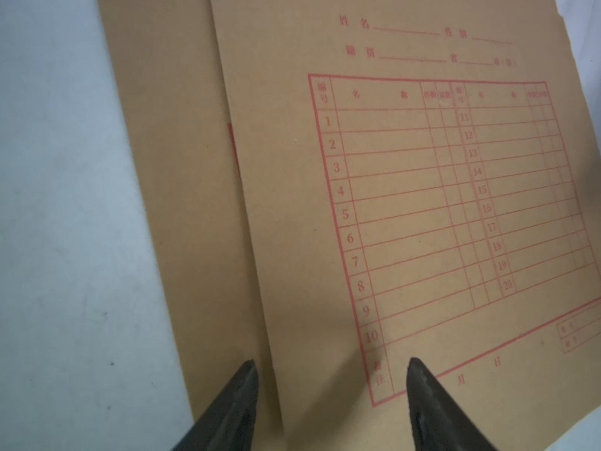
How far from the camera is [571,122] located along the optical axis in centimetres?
16.0

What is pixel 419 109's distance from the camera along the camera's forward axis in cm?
12.5

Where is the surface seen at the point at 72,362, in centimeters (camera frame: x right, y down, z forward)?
(-7.0, 4.0, 8.5)

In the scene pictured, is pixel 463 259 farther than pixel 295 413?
Yes

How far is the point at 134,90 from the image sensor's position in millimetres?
97

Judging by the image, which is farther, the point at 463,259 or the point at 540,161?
the point at 540,161

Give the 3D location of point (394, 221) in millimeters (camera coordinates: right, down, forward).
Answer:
(44, -2, 114)

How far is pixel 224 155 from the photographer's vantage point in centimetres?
10.0

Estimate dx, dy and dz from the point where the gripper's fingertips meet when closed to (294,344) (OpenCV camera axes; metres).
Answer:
(-0.011, -0.008, 0.003)

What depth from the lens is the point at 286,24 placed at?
0.111 meters

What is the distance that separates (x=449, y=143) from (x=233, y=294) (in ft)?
0.414

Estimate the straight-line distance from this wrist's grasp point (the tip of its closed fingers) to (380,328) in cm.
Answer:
3.0

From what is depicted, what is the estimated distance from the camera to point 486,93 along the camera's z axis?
0.141m

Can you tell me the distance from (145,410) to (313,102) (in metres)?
0.123

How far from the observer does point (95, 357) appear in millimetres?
86

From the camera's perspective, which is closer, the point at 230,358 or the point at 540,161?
the point at 230,358

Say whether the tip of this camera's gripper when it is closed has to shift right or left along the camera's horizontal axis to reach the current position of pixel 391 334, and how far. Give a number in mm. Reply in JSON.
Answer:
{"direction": "right", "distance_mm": 32}

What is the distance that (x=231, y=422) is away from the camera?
72 mm

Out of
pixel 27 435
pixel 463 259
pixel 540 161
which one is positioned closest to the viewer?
pixel 27 435

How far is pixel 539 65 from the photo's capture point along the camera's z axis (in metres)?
0.158

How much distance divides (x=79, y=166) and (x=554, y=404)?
246 millimetres

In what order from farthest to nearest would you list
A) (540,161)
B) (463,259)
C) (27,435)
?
1. (540,161)
2. (463,259)
3. (27,435)

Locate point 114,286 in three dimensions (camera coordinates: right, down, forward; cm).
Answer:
(-6.1, 1.9, 8.9)

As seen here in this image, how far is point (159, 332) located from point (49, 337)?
0.096 ft

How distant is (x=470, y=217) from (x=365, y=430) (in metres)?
0.107

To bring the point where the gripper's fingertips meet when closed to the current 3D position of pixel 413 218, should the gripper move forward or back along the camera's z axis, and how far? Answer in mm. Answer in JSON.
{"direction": "forward", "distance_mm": 22}

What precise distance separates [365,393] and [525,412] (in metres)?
0.098
